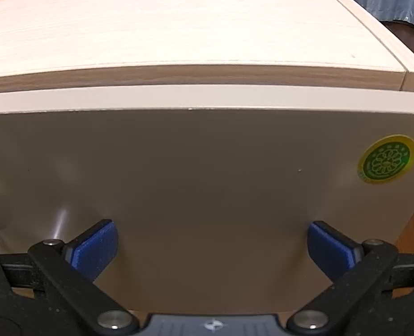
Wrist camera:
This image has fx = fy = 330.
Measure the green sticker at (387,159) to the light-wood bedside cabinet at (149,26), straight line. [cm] 12.4 cm
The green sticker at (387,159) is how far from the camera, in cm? 10.9 cm
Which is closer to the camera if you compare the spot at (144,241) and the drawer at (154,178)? the drawer at (154,178)
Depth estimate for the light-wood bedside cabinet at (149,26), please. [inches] 6.1 in
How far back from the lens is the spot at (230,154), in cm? 10.8 cm
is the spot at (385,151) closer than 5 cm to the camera no
